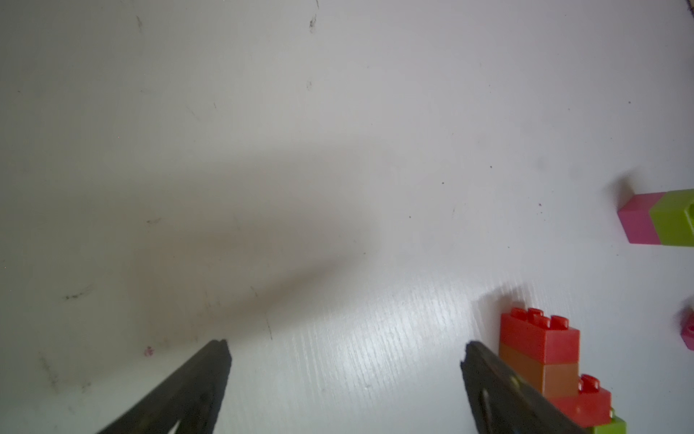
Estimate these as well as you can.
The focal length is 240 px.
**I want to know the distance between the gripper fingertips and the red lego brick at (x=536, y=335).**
139 millimetres

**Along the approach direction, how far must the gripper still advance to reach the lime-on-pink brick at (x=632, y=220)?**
124 millimetres

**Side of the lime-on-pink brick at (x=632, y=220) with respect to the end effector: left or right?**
right

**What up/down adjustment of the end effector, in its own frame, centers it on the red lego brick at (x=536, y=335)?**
down by 47 millimetres

